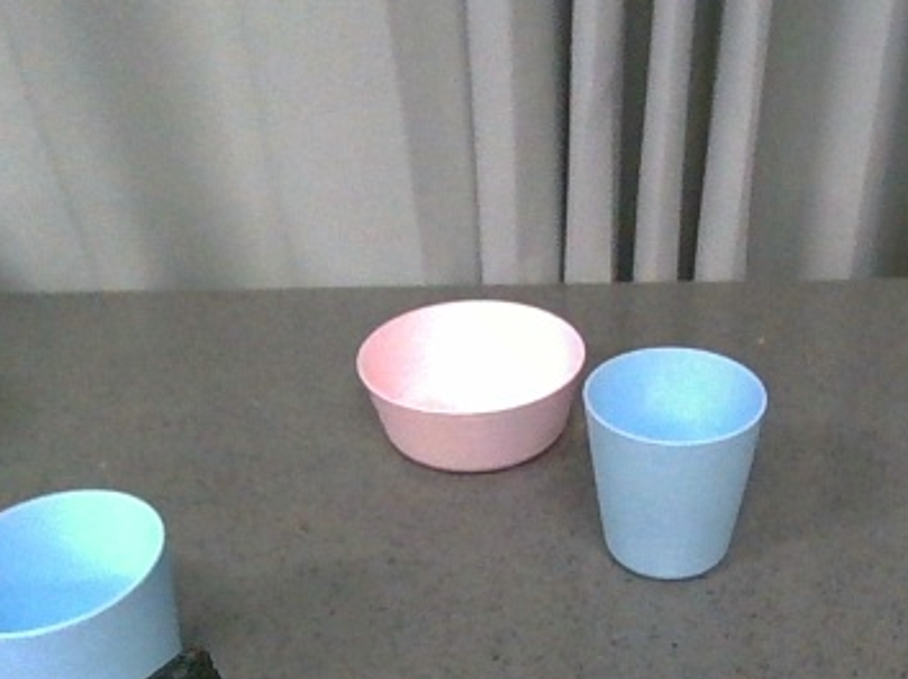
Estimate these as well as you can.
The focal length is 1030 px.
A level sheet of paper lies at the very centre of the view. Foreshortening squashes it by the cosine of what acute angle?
63°

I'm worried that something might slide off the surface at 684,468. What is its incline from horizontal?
79°

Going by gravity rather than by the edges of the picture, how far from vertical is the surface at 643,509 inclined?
9°

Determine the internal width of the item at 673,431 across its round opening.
7 centimeters

